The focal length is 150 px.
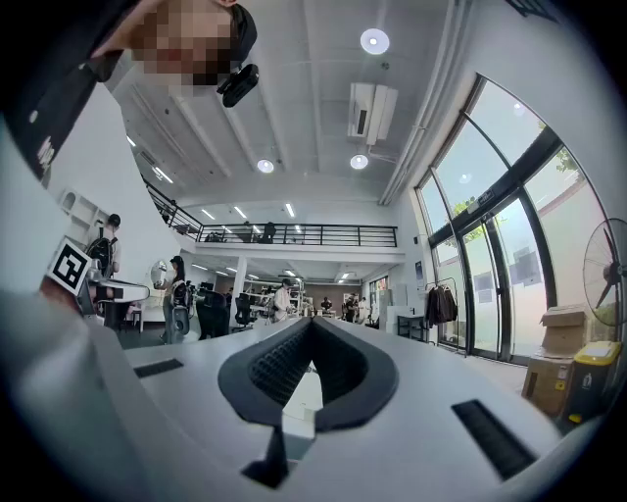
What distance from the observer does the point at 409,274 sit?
3915mm

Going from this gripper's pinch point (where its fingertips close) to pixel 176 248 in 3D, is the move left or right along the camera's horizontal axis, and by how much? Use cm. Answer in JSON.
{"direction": "left", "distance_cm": 367.2}

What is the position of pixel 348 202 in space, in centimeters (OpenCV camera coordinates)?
(127.1, -165.0, 538.7)

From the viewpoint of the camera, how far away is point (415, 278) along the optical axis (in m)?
3.561

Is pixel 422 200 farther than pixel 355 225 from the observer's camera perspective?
No

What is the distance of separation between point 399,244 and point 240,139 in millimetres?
6555

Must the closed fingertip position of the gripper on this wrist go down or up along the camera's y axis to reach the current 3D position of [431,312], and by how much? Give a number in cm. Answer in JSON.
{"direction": "down", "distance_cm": 126.1}

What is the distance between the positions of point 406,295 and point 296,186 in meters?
5.522

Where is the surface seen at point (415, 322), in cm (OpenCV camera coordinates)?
(263.8, 197.2, 318.3)

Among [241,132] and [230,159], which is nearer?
[241,132]

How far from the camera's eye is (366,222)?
5.041 metres

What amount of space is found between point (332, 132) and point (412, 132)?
239.8 centimetres

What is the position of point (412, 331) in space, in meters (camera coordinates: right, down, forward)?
(2.636, 2.292, 3.229)

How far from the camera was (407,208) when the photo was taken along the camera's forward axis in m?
4.059

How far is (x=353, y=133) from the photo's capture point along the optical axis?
3308 mm

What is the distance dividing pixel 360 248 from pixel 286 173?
170.52 inches

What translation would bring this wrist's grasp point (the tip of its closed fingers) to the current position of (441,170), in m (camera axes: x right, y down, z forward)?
(3.157, -1.947, 2.673)

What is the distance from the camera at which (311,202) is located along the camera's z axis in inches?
219.97

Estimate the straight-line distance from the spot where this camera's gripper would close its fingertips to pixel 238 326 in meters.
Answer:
4.981

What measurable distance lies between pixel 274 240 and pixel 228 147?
4.182 metres

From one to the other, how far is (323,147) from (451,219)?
4306 millimetres

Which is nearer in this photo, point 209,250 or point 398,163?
point 398,163

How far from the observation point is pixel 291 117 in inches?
144.54

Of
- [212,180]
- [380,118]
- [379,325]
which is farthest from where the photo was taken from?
[212,180]

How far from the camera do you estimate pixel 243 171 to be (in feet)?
19.319

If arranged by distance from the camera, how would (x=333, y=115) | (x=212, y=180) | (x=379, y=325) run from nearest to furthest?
(x=333, y=115), (x=379, y=325), (x=212, y=180)

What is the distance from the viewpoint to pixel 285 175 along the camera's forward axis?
5862 millimetres
